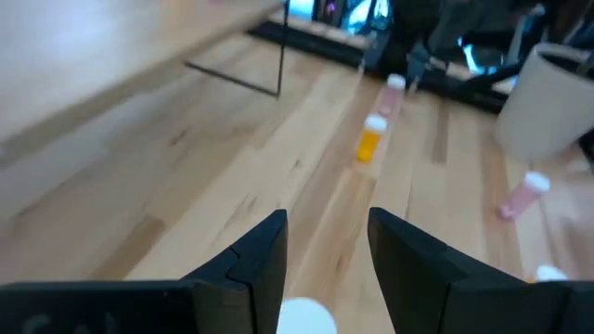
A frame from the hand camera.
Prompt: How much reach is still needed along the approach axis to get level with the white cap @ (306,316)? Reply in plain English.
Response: Estimated 2.1 inches.

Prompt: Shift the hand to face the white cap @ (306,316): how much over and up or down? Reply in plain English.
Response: Roughly 0.2 inches left and 3.9 inches down.

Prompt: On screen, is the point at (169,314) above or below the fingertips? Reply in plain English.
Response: In the picture, the point at (169,314) is below the fingertips.

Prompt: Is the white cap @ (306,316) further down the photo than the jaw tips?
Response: Yes.

